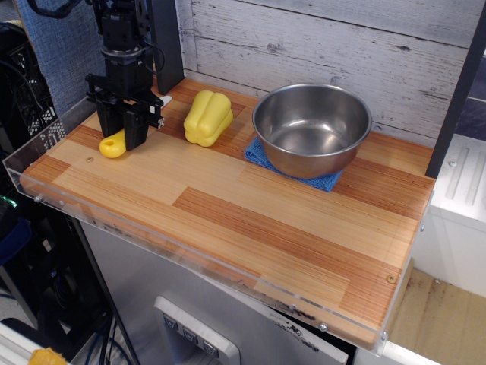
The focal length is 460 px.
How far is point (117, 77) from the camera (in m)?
0.48
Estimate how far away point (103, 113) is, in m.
0.51
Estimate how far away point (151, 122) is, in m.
0.49
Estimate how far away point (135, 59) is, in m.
0.47
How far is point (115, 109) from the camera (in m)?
0.51
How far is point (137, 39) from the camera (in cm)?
46.4
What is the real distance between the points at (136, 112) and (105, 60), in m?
0.06
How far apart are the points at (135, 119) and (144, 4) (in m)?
0.12
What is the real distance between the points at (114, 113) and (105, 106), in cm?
2.6
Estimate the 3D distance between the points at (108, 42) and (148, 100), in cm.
6.8
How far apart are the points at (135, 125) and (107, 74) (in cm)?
5.9
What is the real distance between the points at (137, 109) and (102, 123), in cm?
5.5
